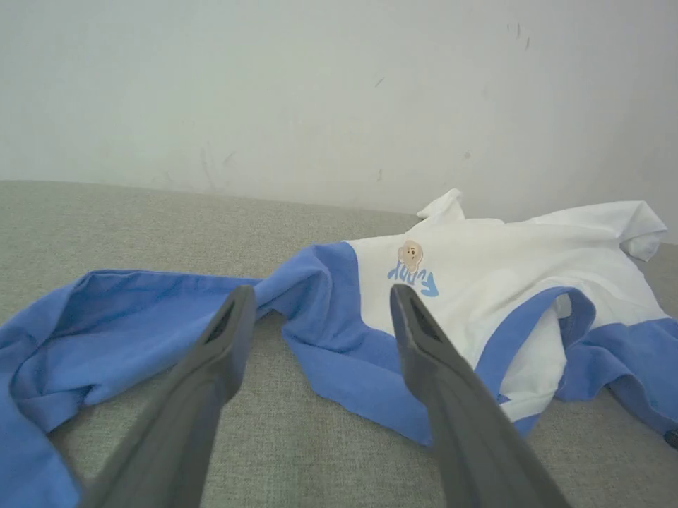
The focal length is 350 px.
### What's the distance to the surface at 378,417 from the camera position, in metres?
0.173 metres

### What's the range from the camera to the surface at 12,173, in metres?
0.512 metres

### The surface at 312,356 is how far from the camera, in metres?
0.193 metres

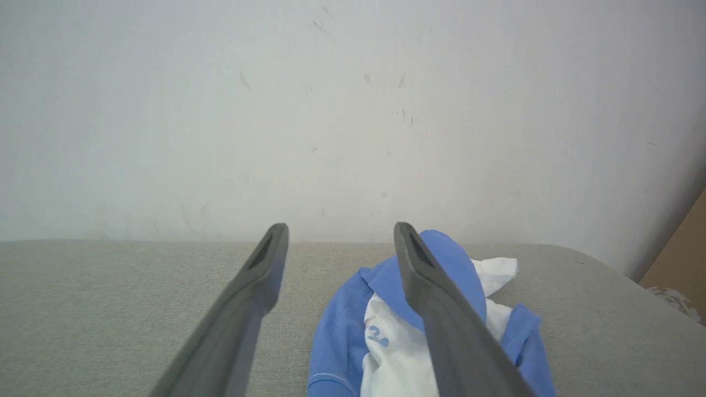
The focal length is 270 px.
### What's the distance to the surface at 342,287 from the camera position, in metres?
0.318 metres

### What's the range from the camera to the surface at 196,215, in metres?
0.521 metres

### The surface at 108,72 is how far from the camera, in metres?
0.402 metres

